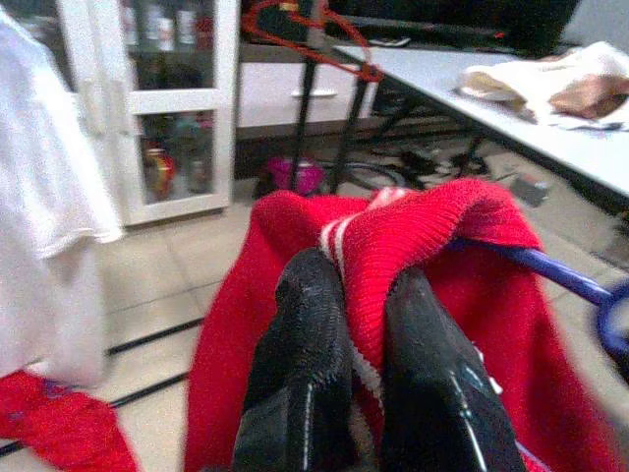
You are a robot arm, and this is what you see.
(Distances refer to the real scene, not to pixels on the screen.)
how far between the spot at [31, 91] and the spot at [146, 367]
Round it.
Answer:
Straight line: 66 cm.
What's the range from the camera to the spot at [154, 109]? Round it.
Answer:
The spot at [154, 109] sits about 100 cm away.
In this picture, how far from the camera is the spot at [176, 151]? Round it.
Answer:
Approximately 115 cm.
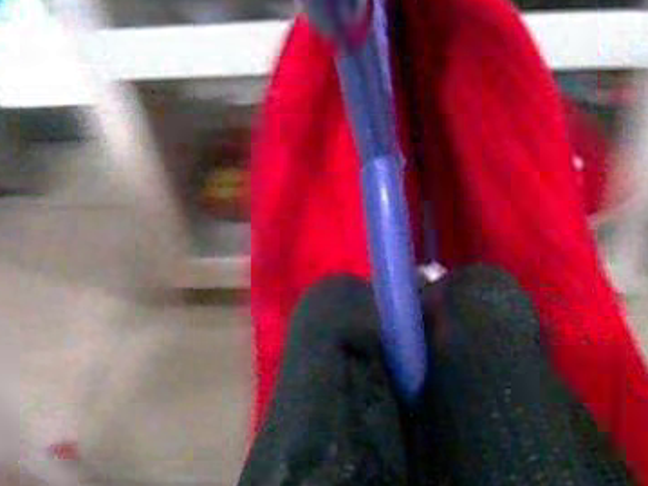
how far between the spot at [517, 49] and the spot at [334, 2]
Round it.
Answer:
Straight line: 5 cm.
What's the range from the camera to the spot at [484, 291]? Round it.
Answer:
The spot at [484, 291] sits about 8 cm away.
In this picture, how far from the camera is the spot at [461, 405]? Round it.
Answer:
Approximately 7 cm.
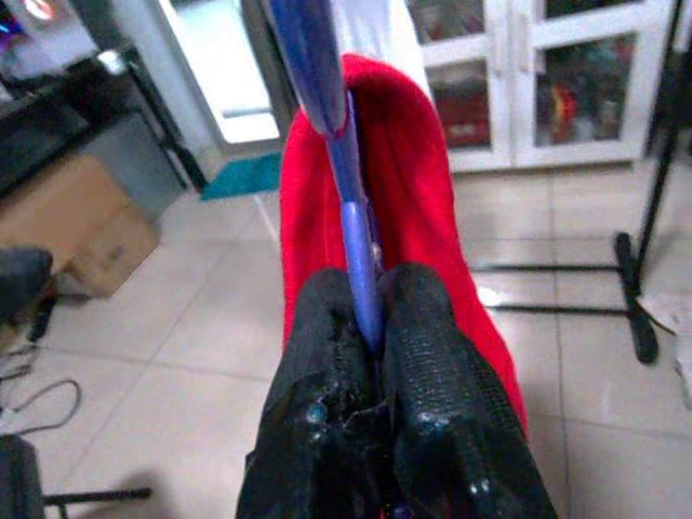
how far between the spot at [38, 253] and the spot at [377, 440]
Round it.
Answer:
Straight line: 24 cm.
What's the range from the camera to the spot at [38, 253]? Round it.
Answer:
The spot at [38, 253] sits about 23 cm away.
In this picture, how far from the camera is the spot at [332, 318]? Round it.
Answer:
Approximately 7 cm.
